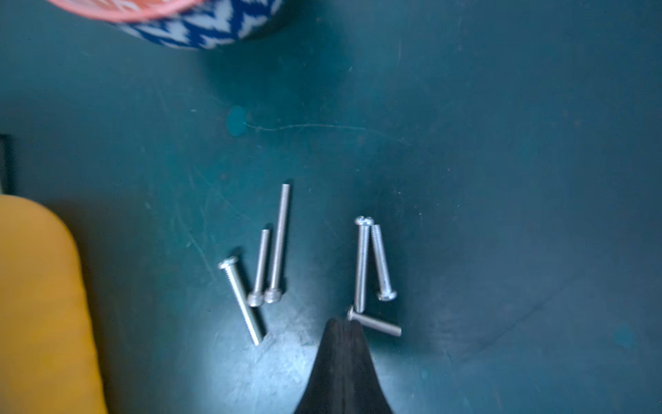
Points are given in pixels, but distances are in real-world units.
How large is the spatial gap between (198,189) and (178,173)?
1.5 cm

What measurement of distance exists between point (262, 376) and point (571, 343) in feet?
0.50

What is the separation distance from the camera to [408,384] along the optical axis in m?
0.12

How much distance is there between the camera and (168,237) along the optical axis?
0.13 metres

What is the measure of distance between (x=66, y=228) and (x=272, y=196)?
117 mm

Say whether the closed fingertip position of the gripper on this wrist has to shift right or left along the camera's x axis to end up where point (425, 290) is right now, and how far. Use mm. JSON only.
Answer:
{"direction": "right", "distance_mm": 44}

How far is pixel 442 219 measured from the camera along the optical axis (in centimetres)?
11.6

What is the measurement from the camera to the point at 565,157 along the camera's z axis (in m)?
0.11

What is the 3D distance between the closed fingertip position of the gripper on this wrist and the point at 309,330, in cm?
3.0

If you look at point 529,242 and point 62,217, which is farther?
point 62,217

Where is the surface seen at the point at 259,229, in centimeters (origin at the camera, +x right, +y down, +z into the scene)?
(-4.1, 1.3, 12.4)

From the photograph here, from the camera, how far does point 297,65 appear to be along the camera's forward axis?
125mm

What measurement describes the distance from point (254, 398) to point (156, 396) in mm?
56

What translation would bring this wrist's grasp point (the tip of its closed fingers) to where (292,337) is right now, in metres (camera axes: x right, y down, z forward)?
(-0.023, 0.014, 0.025)

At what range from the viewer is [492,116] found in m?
0.12

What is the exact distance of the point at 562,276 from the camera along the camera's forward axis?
4.33 inches

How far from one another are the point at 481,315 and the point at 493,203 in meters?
0.05

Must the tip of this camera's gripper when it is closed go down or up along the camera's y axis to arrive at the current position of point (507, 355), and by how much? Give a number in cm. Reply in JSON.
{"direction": "down", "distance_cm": 1.8}

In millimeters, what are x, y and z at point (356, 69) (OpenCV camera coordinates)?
(11, -65, 122)

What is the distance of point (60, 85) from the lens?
13.7 cm

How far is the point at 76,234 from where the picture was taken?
133 millimetres

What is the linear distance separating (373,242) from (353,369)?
2.25 inches

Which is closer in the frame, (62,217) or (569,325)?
(569,325)

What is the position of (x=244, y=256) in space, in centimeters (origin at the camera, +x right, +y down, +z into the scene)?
(-4.9, 2.7, 12.4)
